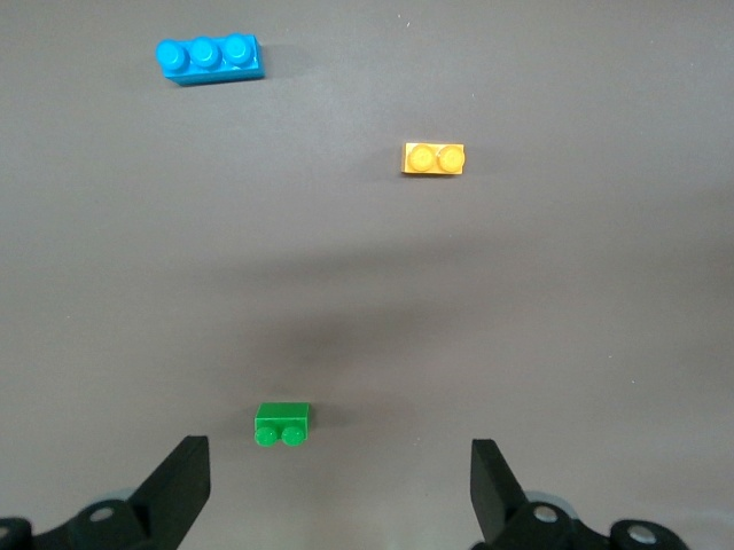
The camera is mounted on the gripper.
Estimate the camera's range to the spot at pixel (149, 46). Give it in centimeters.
45.8 cm

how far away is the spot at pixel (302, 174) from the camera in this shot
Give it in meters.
0.501 m

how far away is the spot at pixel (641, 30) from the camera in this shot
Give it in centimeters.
48.8 cm

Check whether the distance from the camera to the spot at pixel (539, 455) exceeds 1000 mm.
nope

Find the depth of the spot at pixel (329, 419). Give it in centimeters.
57.9 cm

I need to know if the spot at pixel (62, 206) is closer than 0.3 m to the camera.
nope

